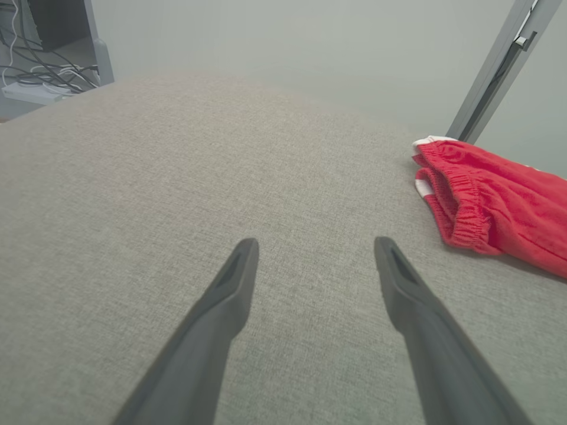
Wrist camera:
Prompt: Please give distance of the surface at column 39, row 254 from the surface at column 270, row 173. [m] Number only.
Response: 0.15

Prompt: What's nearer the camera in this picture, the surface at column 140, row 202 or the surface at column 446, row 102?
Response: surface at column 140, row 202

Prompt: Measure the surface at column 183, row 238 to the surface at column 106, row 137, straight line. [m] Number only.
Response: 0.14

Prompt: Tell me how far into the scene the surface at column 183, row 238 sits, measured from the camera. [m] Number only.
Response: 0.19

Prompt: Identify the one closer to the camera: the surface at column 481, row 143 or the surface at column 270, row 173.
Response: surface at column 270, row 173

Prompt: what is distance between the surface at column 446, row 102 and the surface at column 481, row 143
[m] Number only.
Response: 0.13

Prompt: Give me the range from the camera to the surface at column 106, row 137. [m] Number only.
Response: 0.26

